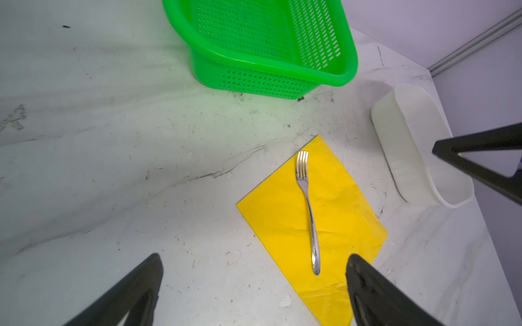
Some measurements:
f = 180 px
Prompt: Looking at the image, how far left or right of the fingertips is the white rectangular plastic tray at x=406, y=157?
Response: 11.4 in to the right

Prompt: How far must the end effector move forward until its tips are level with the white rectangular plastic tray at x=406, y=157?
Response: about 9.8 in

